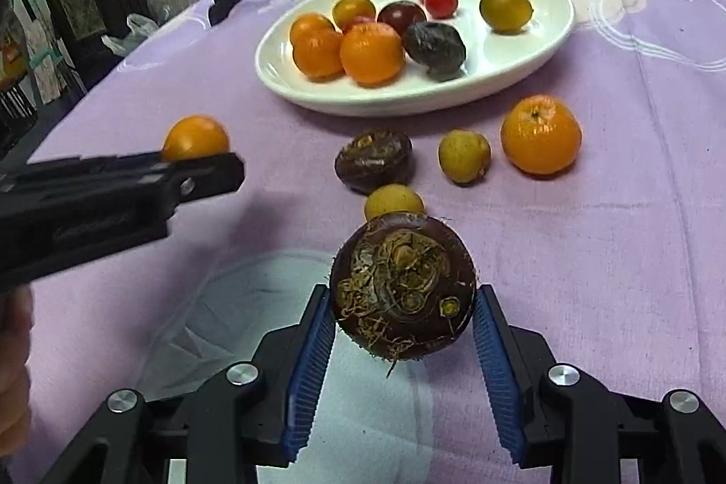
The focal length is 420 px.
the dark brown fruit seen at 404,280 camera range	0.108 meters
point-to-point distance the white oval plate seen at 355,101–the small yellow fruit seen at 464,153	0.069 meters
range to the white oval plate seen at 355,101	0.229 meters
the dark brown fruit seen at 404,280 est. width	0.041 meters
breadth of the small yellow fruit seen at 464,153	0.027 meters
